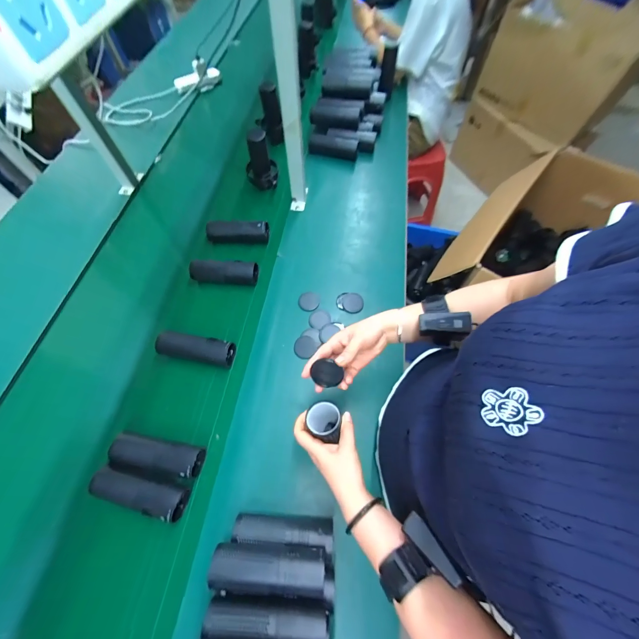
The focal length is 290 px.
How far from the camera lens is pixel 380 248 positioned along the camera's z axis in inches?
31.85

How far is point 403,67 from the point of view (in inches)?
48.87

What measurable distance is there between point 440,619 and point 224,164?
4.532ft

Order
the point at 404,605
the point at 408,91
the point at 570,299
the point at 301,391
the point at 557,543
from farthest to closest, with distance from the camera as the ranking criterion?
the point at 408,91 → the point at 301,391 → the point at 404,605 → the point at 570,299 → the point at 557,543

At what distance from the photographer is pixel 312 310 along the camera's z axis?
0.70 meters

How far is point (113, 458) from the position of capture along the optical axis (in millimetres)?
519

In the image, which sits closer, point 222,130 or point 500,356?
point 500,356

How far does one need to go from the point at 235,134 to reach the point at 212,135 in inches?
3.48

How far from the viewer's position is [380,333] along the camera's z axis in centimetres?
46.2

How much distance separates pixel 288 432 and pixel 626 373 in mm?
517

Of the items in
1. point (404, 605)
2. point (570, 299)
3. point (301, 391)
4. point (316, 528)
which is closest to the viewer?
point (570, 299)

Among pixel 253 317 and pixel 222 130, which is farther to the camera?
pixel 222 130

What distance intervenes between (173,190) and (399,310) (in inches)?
45.74

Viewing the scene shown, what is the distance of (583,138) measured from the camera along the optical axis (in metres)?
1.80

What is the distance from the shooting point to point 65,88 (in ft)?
2.25

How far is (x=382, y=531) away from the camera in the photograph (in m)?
0.34

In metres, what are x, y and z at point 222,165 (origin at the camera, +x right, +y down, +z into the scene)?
(-0.398, -0.630, 1.180)

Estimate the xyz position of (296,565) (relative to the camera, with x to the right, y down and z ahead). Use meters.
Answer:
(-0.033, 0.356, 0.417)

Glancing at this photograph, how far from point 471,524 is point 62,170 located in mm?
1476

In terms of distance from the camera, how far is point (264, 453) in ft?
1.85

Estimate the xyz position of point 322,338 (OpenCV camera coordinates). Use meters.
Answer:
(0.006, 0.043, 0.667)

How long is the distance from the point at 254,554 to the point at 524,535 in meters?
0.40

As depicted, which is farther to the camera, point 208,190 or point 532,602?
point 208,190
